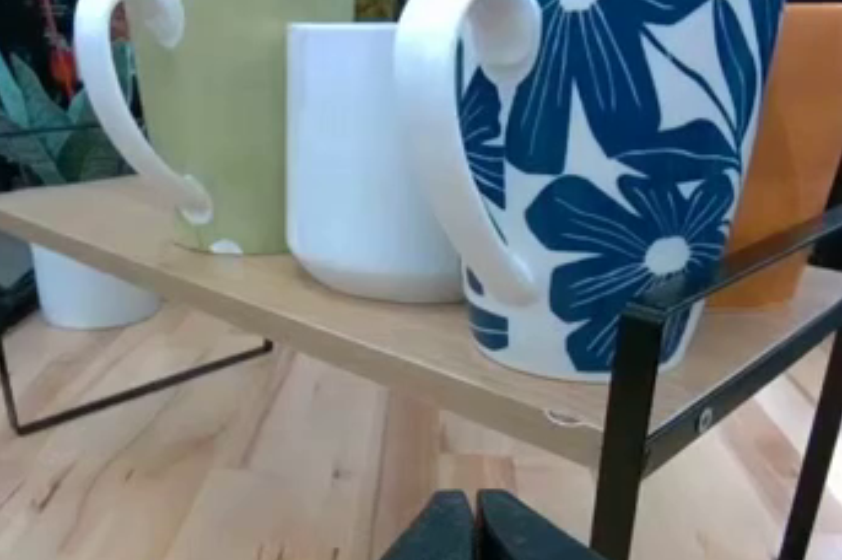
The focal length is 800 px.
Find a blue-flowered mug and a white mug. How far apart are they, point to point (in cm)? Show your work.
Blue-flowered mug: pixel (578, 151), depth ≈ 19.5 cm
White mug: pixel (366, 237), depth ≈ 27.3 cm
Difference across the image ≈ 5.5 cm
Depth difference = 27.3 - 19.5 = 7.8 cm
Straight-line distance = √(difference across the image² + depth difference²) = √(5.5² + 7.8²) = 9.5 cm
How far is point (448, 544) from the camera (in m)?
0.086
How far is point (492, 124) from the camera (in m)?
0.198
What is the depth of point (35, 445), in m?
0.499
